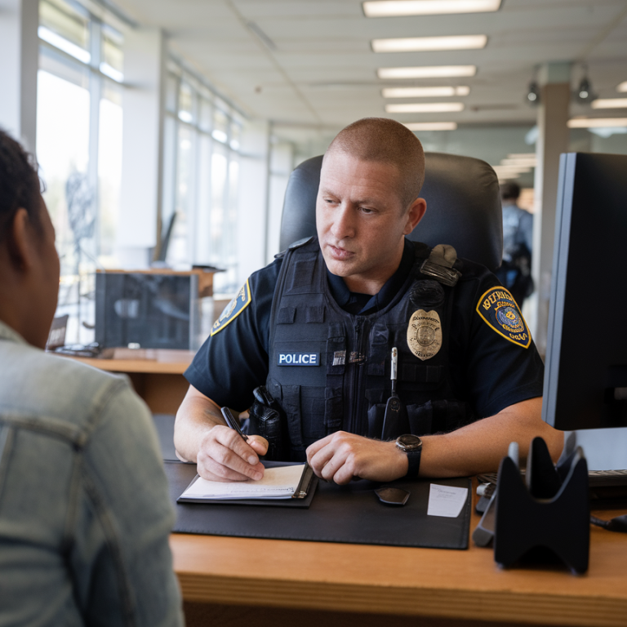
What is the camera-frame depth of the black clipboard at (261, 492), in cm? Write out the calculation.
Edge pixels: (189, 483), (316, 486)
Actual size across the view ~ 18.3 cm
Apparent size = sqrt((316 - 189)**2 + (486 - 483)**2) = 127 px
Focal length ~ 690 px
Depth = focal length * actual size / apparent size = 690 * 18.3 / 127 = 99.4 cm
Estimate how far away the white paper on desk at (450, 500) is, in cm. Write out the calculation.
Edge pixels: (429, 494), (466, 498)
Actual size across the view ~ 5.6 cm
Apparent size = sqrt((466 - 429)**2 + (498 - 494)**2) = 37 px
Depth = focal length * actual size / apparent size = 690 * 5.6 / 37 = 104.4 cm
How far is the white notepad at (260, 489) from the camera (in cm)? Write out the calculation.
Edge pixels: (181, 493), (301, 480)
Actual size across the view ~ 18.3 cm
Apparent size = sqrt((301 - 181)**2 + (493 - 480)**2) = 121 px
Depth = focal length * actual size / apparent size = 690 * 18.3 / 121 = 104.4 cm
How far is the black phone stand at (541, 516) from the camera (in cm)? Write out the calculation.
Edge pixels: (578, 449), (578, 573)
Actual size across the view ~ 14.3 cm
Apparent size = 573 - 449 = 124 px
Depth = focal length * actual size / apparent size = 690 * 14.3 / 124 = 79.6 cm
